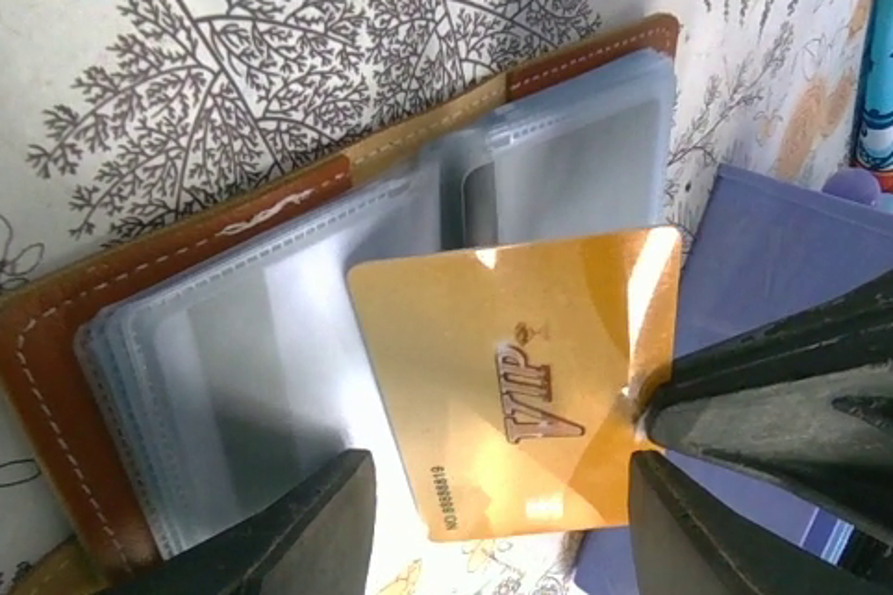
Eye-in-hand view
[INFO] the orange-gold card measured width: 0.05 metres
[INFO] estimated depth of the orange-gold card: 0.14 metres
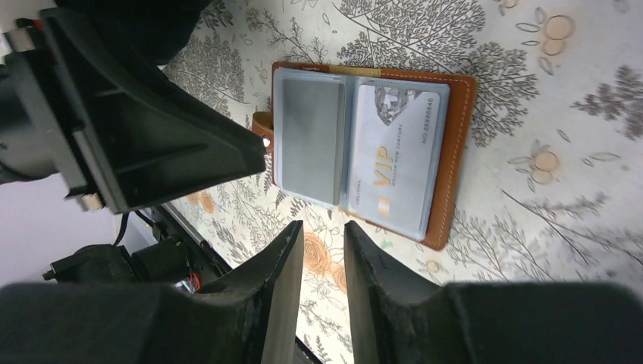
[INFO] estimated depth of the whitish credit card: 0.19 metres
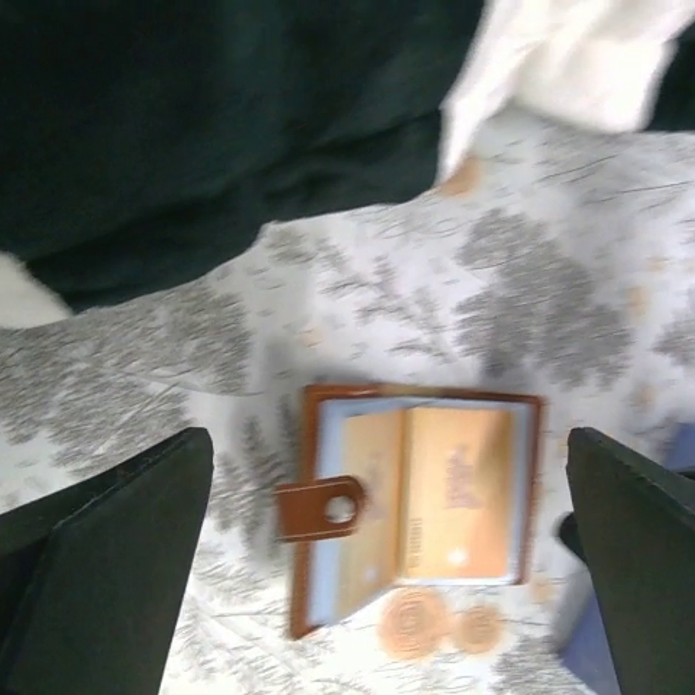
[INFO] estimated depth of the orange-gold credit card at pixel [459, 437]: 0.31 metres
